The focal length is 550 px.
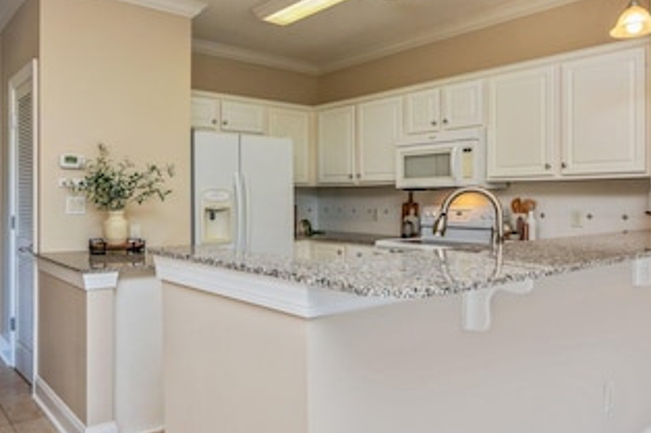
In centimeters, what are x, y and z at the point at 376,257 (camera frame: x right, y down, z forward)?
(14, 11, 154)

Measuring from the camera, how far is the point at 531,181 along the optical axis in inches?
154

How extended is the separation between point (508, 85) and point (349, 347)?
2.86m

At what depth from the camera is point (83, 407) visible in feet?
9.37

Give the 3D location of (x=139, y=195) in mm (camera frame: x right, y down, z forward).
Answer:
(-1222, -148, 3575)

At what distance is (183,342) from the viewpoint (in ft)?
6.03

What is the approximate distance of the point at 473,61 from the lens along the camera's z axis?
4.34 metres

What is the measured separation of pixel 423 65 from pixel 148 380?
3345mm

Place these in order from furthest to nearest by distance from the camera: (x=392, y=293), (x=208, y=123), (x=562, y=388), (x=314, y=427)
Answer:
1. (x=208, y=123)
2. (x=562, y=388)
3. (x=314, y=427)
4. (x=392, y=293)

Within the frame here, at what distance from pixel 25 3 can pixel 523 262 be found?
3574 mm

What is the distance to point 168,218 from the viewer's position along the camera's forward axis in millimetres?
3810

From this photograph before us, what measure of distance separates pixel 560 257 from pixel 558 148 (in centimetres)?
203

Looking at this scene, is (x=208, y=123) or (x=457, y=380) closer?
(x=457, y=380)

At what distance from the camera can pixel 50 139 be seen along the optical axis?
3270 mm

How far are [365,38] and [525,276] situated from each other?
154 inches

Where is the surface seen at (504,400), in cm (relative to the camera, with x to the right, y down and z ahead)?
(60, 61, 190)

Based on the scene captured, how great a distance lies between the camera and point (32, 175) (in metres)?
3.43

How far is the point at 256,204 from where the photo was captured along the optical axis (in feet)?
14.0

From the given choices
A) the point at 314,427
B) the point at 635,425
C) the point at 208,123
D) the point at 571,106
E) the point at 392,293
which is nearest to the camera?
the point at 392,293

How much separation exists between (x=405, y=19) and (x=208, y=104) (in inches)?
69.0

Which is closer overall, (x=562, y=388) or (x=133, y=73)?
(x=562, y=388)

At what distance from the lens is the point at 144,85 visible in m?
3.63
